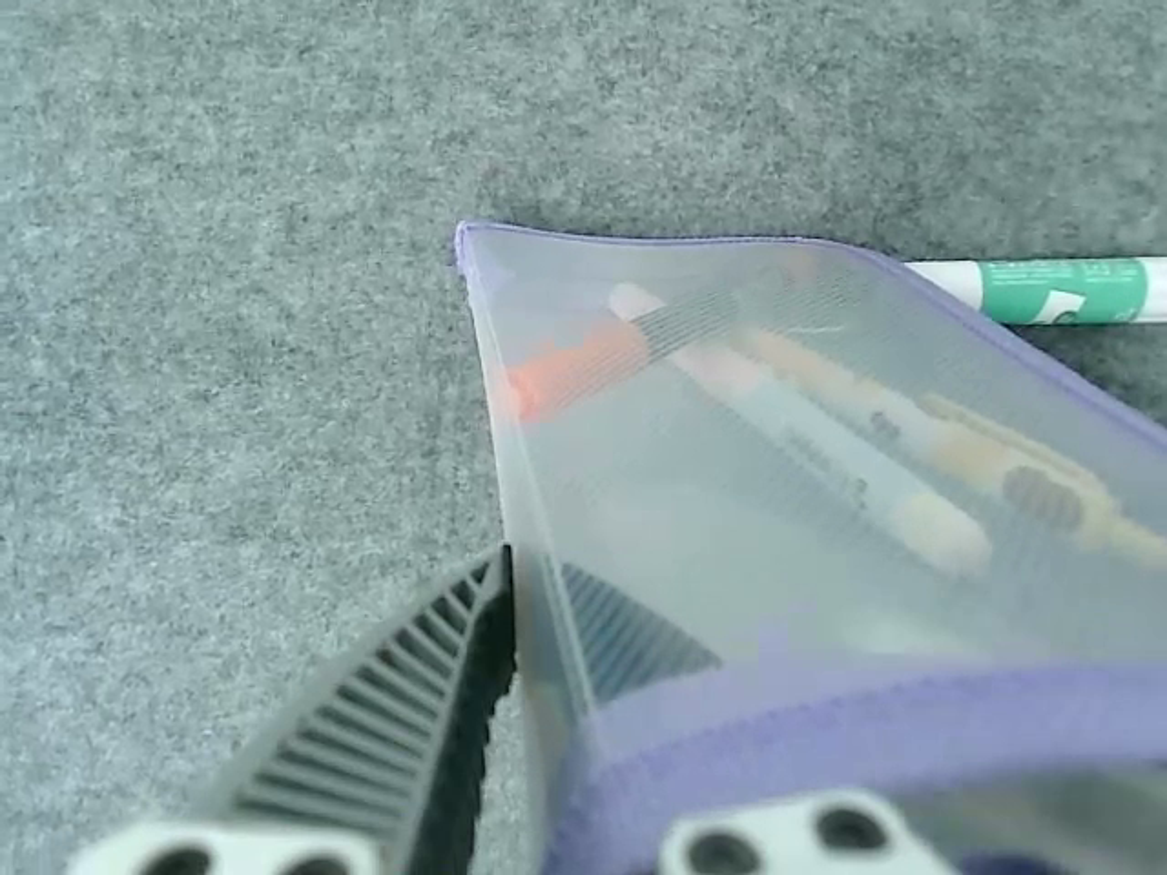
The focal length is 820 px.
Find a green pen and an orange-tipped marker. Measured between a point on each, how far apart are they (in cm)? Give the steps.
Green pen: at (1049, 290), depth ≈ 24.5 cm
Orange-tipped marker: at (575, 365), depth ≈ 21.1 cm
Offset across the image ≈ 14.2 cm
Depth offset = 24.5 − 21.1 = 3.4 cm
Total distance = √(offset across the image² + depth offset²) = √(14.2² + 3.4²) = 14.6 cm
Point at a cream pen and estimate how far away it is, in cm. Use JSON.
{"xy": [821, 447], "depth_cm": 19.5}
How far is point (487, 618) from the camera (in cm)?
12.3
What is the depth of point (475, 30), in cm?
27.8
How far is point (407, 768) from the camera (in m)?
0.088
